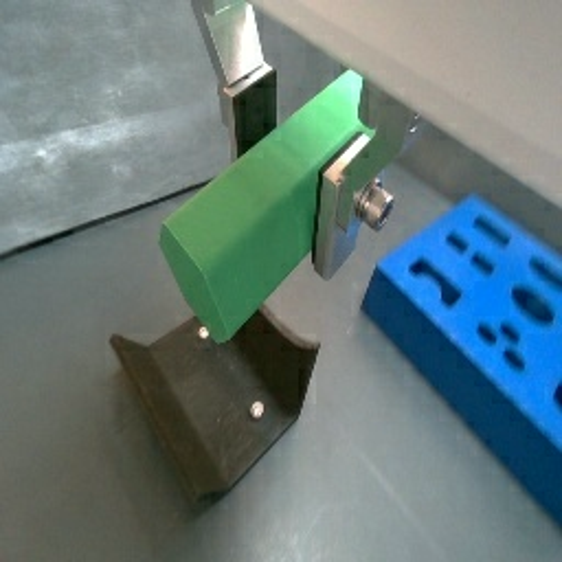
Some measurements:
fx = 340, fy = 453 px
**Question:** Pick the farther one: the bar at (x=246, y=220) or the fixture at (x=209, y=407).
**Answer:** fixture

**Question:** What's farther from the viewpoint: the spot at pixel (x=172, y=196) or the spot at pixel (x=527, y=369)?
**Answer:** spot at pixel (x=172, y=196)

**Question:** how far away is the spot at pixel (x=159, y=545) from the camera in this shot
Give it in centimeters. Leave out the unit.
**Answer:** 22.4

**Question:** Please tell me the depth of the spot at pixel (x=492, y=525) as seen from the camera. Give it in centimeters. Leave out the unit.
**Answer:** 26.9

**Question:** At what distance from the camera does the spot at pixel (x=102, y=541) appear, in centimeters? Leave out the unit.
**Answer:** 22.1

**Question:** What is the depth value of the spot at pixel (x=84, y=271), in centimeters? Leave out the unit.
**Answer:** 34.8

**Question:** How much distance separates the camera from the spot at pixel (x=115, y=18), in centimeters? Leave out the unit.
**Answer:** 41.4

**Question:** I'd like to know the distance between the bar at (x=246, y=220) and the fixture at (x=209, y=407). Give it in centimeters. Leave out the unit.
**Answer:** 18.8

